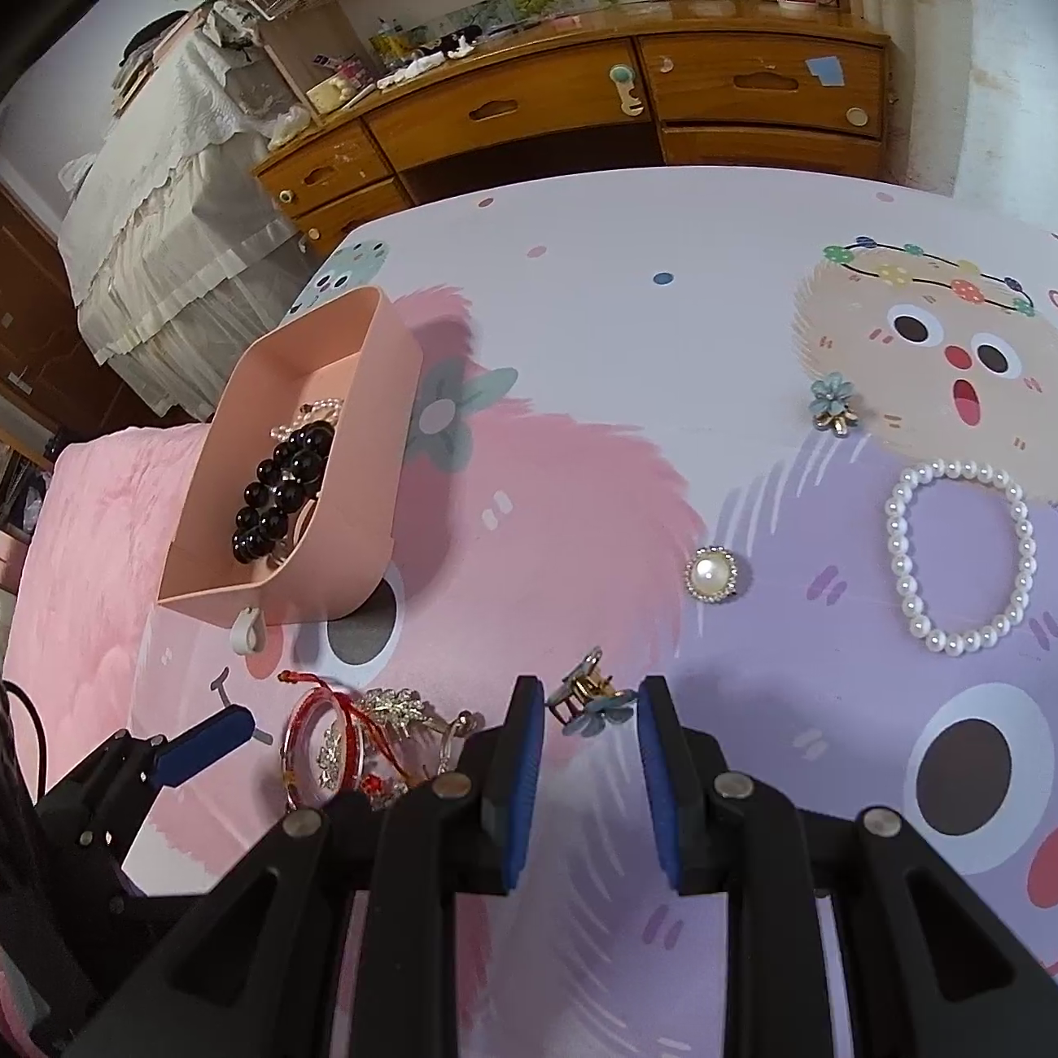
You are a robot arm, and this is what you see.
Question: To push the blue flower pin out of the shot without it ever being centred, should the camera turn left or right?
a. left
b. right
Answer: a

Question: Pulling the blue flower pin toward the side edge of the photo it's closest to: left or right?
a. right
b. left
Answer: a

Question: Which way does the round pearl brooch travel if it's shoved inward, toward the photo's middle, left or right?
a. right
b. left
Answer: b

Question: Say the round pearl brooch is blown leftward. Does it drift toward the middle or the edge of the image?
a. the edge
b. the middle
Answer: b

